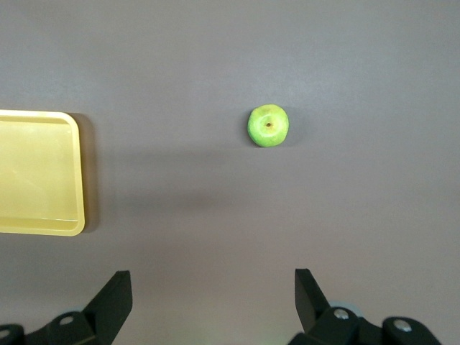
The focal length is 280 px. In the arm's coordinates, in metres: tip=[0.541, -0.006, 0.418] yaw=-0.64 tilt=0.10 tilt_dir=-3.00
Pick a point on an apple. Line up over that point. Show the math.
Apple: at (269, 121)
Spot straight below the gripper: (239, 164)
Offset right in the picture ≈ 0.056 m
Offset up in the picture ≈ 0.086 m
Picture right, in the arm's axes = (cos(yaw), sin(yaw)) = (cos(-0.64), sin(-0.64)) = (0.802, -0.597)
Picture up, in the arm's axes = (-sin(yaw), cos(yaw)) = (0.597, 0.802)
Move = offset right * picture right + offset up * picture up = 0.056 * (0.802, -0.597) + 0.086 * (0.597, 0.802) = (0.096, 0.036) m
Target = tip + move = (0.541, -0.006) + (0.096, 0.036) = (0.637, 0.030) m
Length of the move = sqrt(0.096^2 + 0.036^2) = 0.103 m
Lined up to begin with (within 0.02 m)? 0.103 >= 0.02, so no
